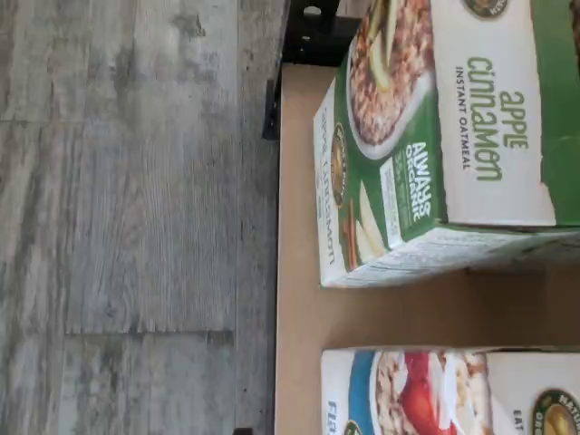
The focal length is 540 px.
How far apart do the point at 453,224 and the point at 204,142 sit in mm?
330

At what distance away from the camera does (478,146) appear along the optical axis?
200 mm

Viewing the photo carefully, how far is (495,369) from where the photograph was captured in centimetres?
18.0

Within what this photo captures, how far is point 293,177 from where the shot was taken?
401mm

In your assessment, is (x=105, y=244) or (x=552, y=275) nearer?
(x=552, y=275)

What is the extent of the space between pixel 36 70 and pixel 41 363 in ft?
0.820

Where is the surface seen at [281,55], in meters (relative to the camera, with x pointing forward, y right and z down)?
(0.369, -0.011, -0.115)

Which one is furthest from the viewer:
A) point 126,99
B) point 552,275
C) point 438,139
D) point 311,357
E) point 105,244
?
point 126,99

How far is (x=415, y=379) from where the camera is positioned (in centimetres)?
22.3

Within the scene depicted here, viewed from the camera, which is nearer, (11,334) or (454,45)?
(454,45)

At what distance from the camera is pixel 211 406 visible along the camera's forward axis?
43.2cm

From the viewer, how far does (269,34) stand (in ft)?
1.689

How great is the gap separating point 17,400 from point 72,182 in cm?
17.5

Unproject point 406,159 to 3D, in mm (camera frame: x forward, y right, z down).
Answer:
(212, 42, -27)

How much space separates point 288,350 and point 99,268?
0.584 feet

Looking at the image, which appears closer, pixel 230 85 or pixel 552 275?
pixel 552 275

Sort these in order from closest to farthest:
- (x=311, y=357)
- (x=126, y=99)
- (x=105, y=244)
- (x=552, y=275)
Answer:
(x=311, y=357)
(x=552, y=275)
(x=105, y=244)
(x=126, y=99)

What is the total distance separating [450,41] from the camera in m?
0.206

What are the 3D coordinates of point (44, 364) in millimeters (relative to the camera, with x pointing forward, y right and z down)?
(423, -194, 105)

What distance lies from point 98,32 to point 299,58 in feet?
0.660

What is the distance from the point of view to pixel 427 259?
9.92 inches

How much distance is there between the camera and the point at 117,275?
1.464 ft

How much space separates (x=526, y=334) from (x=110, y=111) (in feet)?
1.256
